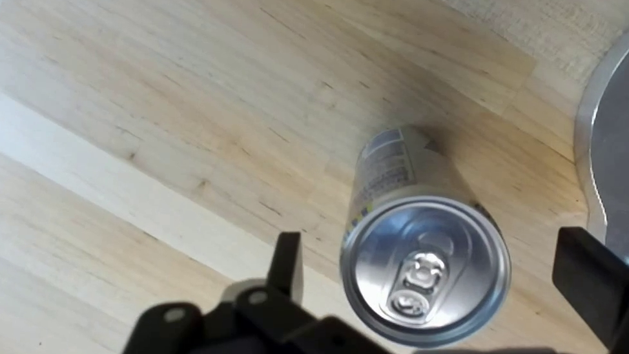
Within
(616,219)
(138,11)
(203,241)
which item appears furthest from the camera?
(203,241)

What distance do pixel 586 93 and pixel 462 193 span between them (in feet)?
0.48

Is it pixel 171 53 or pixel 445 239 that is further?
pixel 171 53

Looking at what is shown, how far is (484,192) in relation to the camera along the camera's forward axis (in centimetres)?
26.6

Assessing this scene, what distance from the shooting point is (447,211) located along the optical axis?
140 millimetres

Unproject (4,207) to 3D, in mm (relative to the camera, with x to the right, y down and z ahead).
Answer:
(-194, 19, 305)

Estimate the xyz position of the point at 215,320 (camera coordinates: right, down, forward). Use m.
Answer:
(-0.023, 0.034, 0.112)

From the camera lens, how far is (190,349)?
10.2 cm

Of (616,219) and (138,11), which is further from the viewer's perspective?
(138,11)

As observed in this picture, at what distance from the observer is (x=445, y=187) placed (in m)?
0.15

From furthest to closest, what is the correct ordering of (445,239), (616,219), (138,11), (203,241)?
(203,241)
(138,11)
(616,219)
(445,239)

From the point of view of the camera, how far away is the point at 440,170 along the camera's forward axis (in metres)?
0.17

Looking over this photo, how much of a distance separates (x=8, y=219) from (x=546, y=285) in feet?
1.10

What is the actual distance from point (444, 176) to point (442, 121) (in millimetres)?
108

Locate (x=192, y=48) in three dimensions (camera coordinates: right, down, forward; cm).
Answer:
(-6.7, -7.0, 26.7)

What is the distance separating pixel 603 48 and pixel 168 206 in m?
0.26

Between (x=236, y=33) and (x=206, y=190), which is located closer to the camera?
(x=236, y=33)

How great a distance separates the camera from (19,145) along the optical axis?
0.29 m

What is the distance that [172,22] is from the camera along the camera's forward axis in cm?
26.5

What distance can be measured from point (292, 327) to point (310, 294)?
0.659 ft

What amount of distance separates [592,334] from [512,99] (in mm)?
155

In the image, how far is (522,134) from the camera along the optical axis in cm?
25.5

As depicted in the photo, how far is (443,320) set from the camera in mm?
147
